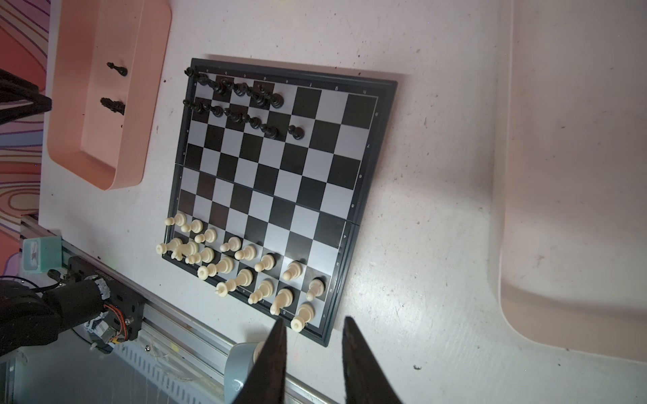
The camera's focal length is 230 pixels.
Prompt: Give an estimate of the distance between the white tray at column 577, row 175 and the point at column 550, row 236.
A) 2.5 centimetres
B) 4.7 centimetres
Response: B

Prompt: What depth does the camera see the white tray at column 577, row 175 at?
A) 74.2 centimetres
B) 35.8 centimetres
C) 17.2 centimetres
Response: C

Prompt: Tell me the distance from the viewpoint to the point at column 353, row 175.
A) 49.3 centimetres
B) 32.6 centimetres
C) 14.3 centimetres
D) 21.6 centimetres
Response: D

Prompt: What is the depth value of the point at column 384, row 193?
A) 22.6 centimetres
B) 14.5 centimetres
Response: A

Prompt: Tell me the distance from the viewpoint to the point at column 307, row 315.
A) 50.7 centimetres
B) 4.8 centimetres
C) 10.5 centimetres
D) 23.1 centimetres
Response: D

